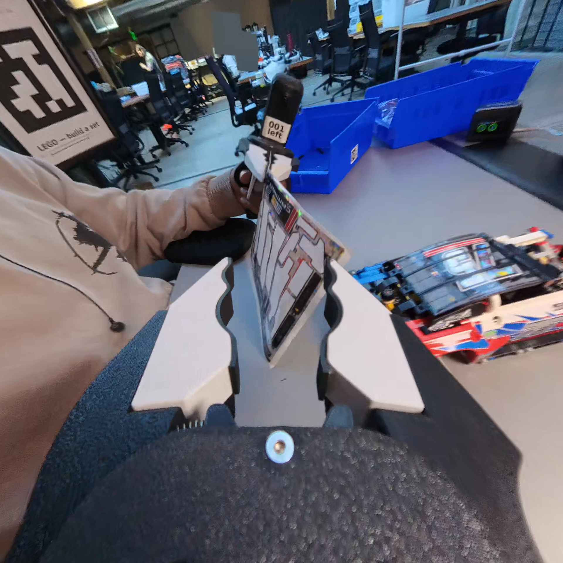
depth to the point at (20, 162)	13.0 inches
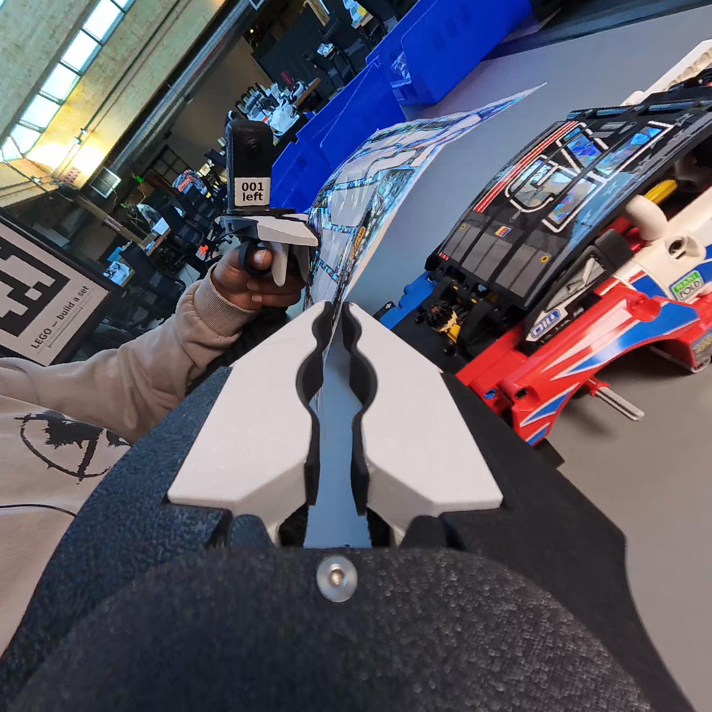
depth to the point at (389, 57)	24.4 inches
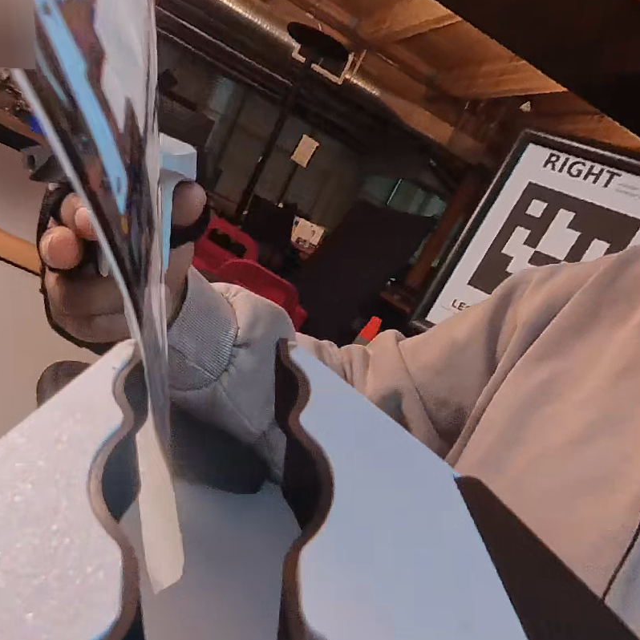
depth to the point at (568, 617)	3.0 inches
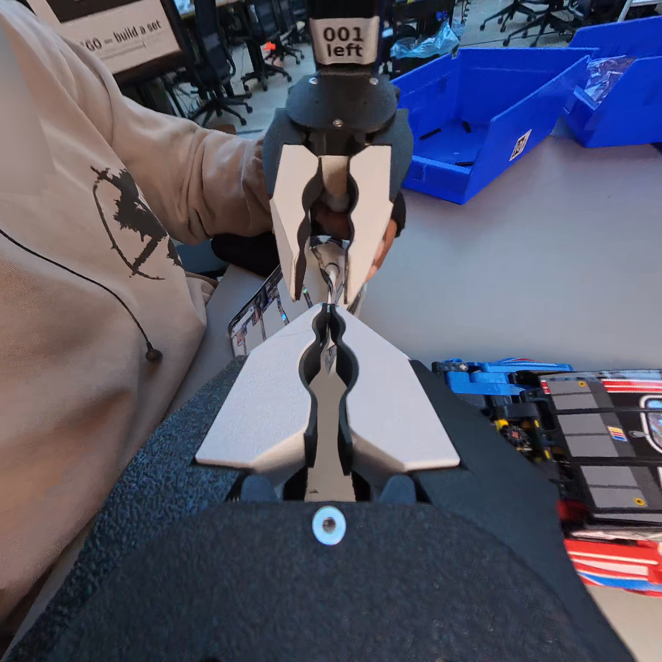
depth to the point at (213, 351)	11.6 inches
